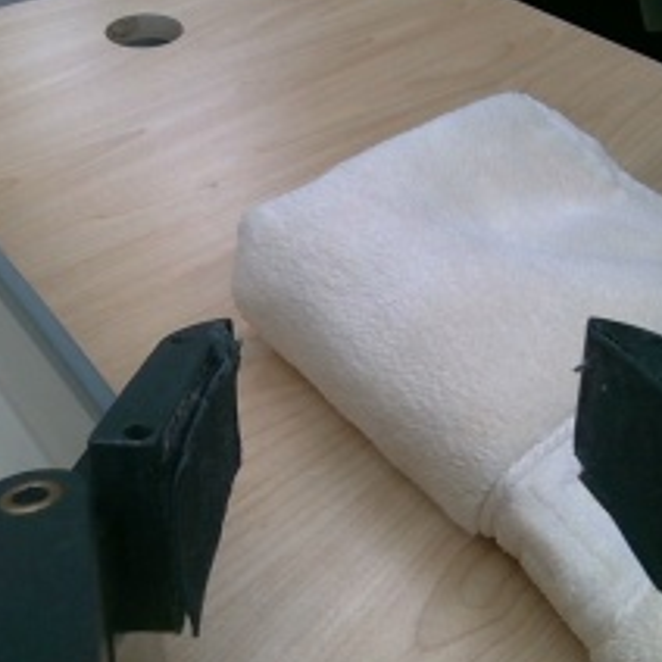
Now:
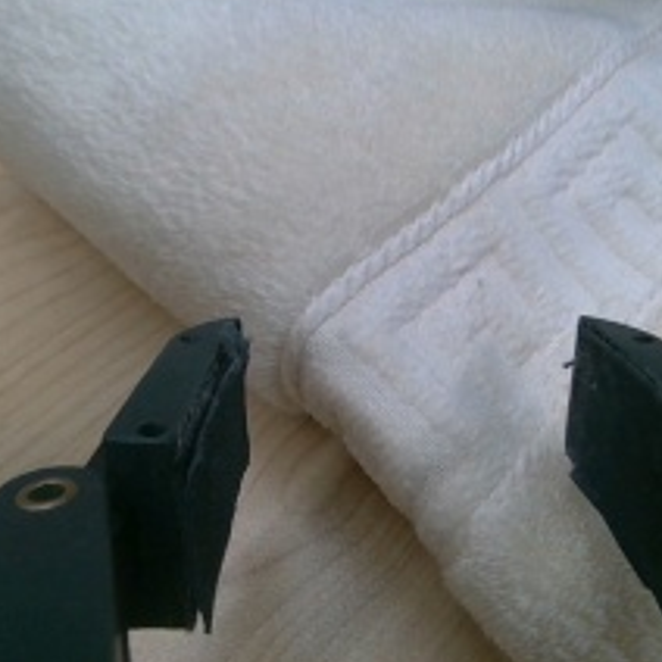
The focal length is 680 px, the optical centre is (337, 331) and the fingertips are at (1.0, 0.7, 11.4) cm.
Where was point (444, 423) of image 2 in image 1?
[598, 551]
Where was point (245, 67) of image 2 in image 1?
[464, 307]
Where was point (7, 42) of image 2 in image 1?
[298, 269]
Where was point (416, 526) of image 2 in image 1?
[572, 619]
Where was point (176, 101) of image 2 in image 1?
[421, 326]
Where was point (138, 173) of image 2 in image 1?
[393, 369]
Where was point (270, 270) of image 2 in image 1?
[485, 443]
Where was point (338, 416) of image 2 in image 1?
[524, 540]
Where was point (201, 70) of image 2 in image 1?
[436, 307]
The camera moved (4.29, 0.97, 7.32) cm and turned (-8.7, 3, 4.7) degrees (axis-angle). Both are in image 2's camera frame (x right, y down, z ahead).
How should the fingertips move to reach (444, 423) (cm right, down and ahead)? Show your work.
In image 1: (598, 551)
Lens distortion: small
Corrected for the turn = (598, 551) rotated by (8.7, -3, -4.7) degrees = (562, 419)
Shift in x = 562 - 444 = 118 px
Pixels from centre = 562 - 337 = 225 px
Depth = (focal length * move right - pixels from centre * move ahead) / shift = (680 * 4.29 - 225 * 7.32) / 118 = (2917.2 - 1647) / 118 = 1270.2 / 118 = 10.8 cm
Right of the camera = (x - centre x) * depth / focal length = (444 - 337) * 10.8 / 680 = 1.7 cm
Down from the camera = (y - centre y) * depth / focal length = (423 - 331) * 10.8 / 680 = 1.5 cm
From the fingertips = (right, down, depth) - fingertips = (1.7, 1.5, 10.8) - (1.0, 0.7, 11.4) = (0.7, 0.8, -0.6) cm
Between the fingers? yes
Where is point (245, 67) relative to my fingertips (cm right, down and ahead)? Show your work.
In image 1: (464, 307)
Lens distortion: small
Corrected for the turn = (464, 307) rotated by (8.7, -3, -4.7) degrees = (423, 194)
Shift in x = 423 - 245 = 178 px
Pixels from centre = 423 - 337 = 86 px
Depth = (focal length * move right - pixels from centre * move ahead) / shift = (680 * 4.29 - 86 * 7.32) / 178 = (2917.2 - 629.52) / 178 = 2287.68 / 178 = 12.9 cm
Right of the camera = (x - centre x) * depth / focal length = (245 - 337) * 12.9 / 680 = -1.7 cm
Down from the camera = (y - centre y) * depth / focal length = (67 - 331) * 12.9 / 680 = -5.0 cm
From the fingertips = (right, down, depth) - fingertips = (-1.7, -5.0, 12.9) - (1.0, 0.7, 11.4) = (-2.7, -5.7, 1.5) cm
Between the fingers? no
